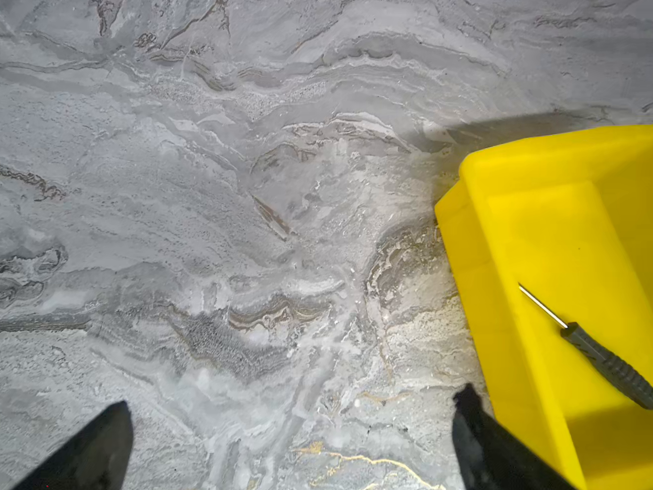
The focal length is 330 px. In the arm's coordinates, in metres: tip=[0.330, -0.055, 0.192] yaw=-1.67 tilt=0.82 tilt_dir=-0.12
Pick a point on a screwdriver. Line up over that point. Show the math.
Screwdriver: at (611, 366)
Spot straight below the gripper: (293, 391)
Gap right in the picture ≈ 0.250 m
Gap up in the picture ≈ 0.016 m
Picture right, in the arm's axes = (cos(yaw), sin(yaw)) = (cos(-1.67), sin(-1.67)) = (-0.099, -0.995)
Picture up, in the arm's axes = (-sin(yaw), cos(yaw)) = (0.995, -0.099)
Move = gap right × picture right + gap up × picture up = 0.250 × (-0.099, -0.995) + 0.016 × (0.995, -0.099) = (-0.009, -0.250) m
Target = tip + move = (0.330, -0.055) + (-0.009, -0.250) = (0.321, -0.305) m
Distance to move = √((-0.009)² + (-0.250)²) = 0.250 m
Lined up to begin with (within 0.02 m)? 0.250 ≥ 0.02, so no
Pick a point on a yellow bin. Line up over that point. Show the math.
Yellow bin: at (588, 215)
Spot straight below the gripper: (293, 391)
Gap right in the picture ≈ 0.276 m
Gap up in the picture ≈ 0.140 m
Picture right, in the arm's axes = (cos(yaw), sin(yaw)) = (cos(-1.67), sin(-1.67)) = (-0.099, -0.995)
Picture up, in the arm's axes = (-sin(yaw), cos(yaw)) = (0.995, -0.099)
Move = gap right × picture right + gap up × picture up = 0.276 × (-0.099, -0.995) + 0.140 × (0.995, -0.099) = (0.112, -0.288) m
Target = tip + move = (0.330, -0.055) + (0.112, -0.288) = (0.442, -0.343) m
Distance to move = √(0.112² + (-0.288)²) = 0.309 m
Lined up to begin with (within 0.02 m)? 0.309 ≥ 0.02, so no
